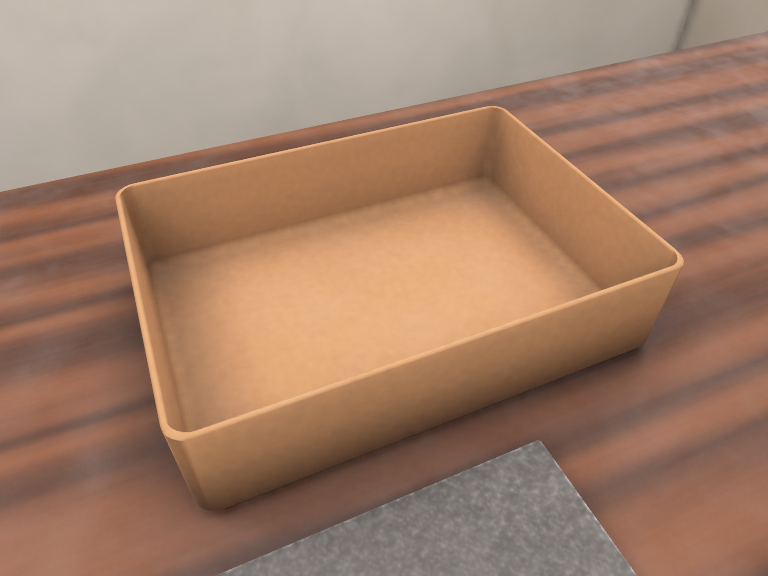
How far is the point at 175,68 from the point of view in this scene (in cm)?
137.9

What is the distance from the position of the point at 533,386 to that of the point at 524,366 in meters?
0.022

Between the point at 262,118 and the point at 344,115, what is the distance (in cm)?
23.1

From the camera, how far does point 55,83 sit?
4.254 feet

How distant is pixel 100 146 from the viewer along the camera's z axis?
1.424 metres

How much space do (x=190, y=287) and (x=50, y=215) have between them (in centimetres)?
13.2

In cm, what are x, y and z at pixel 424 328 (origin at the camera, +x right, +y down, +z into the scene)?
(2.2, 2.2, 32.1)

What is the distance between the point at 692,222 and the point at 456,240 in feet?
0.528

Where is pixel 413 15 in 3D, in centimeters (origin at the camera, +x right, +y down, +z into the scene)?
(7.6, -70.5, 153.4)

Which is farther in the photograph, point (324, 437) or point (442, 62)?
point (442, 62)

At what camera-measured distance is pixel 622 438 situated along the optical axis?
27.6 centimetres

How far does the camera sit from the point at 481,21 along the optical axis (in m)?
1.627

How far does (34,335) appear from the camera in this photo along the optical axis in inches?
12.60

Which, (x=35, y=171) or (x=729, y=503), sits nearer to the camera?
(x=729, y=503)

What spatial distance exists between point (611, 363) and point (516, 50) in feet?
5.343

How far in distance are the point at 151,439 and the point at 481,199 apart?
255 mm

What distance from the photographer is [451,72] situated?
169.4cm

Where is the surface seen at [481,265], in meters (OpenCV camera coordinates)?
(0.059, -0.014, 0.358)

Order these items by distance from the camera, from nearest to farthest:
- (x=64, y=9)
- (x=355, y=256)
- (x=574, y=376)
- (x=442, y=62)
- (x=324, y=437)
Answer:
(x=324, y=437) → (x=574, y=376) → (x=355, y=256) → (x=64, y=9) → (x=442, y=62)

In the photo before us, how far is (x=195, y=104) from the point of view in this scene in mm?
1452

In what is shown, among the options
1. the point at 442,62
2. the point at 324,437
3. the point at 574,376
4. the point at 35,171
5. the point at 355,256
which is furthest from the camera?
the point at 442,62

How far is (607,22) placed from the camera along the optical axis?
5.925 ft

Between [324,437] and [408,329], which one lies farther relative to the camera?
[408,329]
